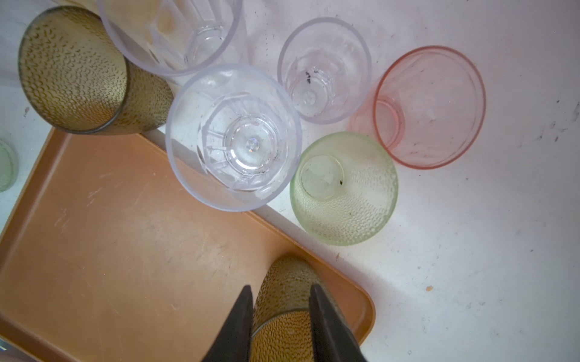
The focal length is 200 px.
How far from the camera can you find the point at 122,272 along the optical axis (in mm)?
225

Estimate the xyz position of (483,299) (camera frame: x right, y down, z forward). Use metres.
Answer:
(0.231, 0.125, 0.227)

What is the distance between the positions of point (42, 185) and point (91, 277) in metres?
0.106

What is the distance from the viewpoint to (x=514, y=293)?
226mm

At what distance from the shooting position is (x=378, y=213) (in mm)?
141

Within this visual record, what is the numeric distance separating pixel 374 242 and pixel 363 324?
0.087 metres

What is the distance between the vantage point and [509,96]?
0.670ft

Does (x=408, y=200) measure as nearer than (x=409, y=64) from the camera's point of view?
No

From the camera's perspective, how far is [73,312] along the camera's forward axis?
0.232 meters

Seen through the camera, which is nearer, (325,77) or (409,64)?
(409,64)

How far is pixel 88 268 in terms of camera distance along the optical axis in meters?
0.225

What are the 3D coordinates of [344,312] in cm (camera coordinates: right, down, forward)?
(7.4, 13.9, 22.8)

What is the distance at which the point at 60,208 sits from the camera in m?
0.218

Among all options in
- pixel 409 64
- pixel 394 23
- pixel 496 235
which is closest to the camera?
pixel 409 64

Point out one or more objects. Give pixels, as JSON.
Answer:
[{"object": "olive-brown glass", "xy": [282, 332]}]

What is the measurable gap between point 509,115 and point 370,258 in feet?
0.643

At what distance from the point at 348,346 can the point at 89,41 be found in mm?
236

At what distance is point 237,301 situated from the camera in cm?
8.2
